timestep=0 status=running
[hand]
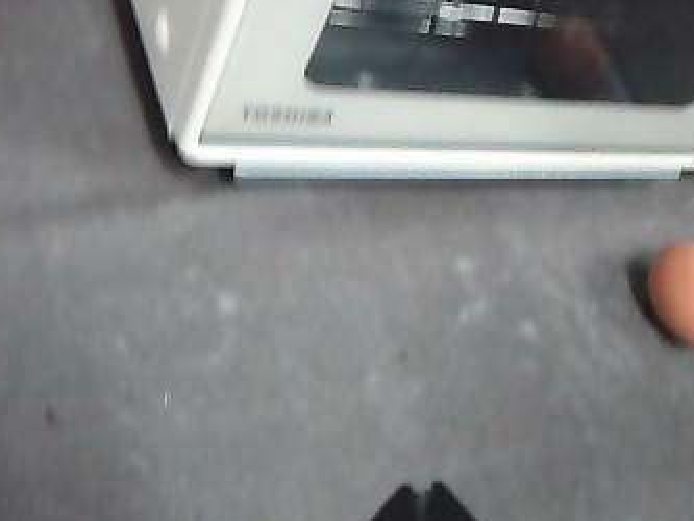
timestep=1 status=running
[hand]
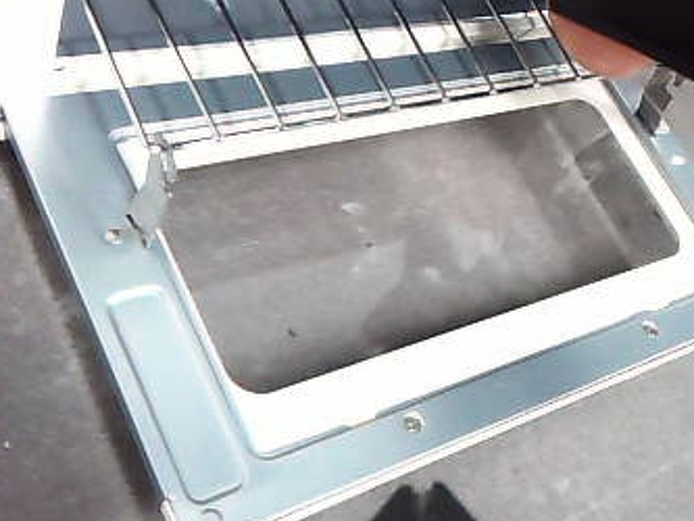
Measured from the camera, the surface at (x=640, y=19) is 34.5 centimeters away.
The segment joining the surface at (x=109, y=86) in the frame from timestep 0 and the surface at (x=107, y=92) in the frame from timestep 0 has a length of 0.4 centimeters.
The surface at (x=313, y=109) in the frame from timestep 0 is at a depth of 40.0 centimeters.
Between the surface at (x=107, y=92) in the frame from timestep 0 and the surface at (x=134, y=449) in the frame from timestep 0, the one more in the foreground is the surface at (x=134, y=449) in the frame from timestep 0.
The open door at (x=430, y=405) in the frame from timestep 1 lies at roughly 32.1 centimeters from the camera.
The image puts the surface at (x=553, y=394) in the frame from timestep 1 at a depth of 34.1 centimeters.
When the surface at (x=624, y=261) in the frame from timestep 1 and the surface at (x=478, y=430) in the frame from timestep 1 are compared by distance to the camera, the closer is the surface at (x=478, y=430) in the frame from timestep 1.
